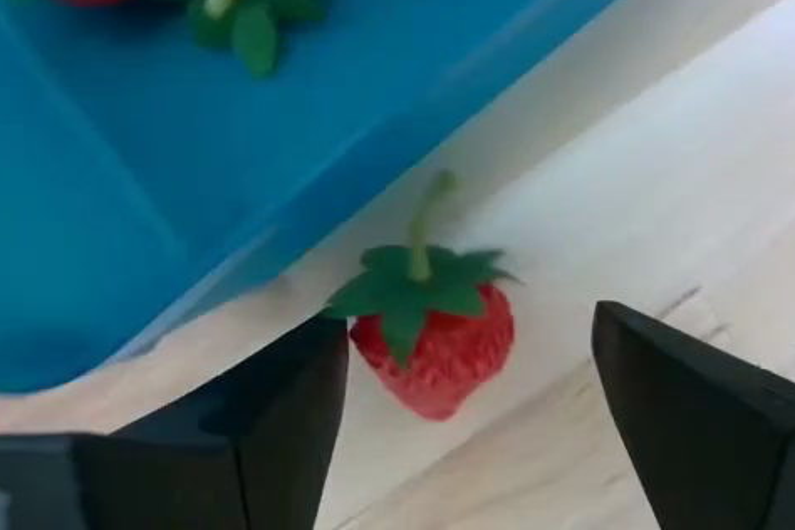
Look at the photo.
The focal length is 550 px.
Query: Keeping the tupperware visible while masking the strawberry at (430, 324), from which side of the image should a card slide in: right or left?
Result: right
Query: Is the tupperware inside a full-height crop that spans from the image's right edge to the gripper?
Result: no
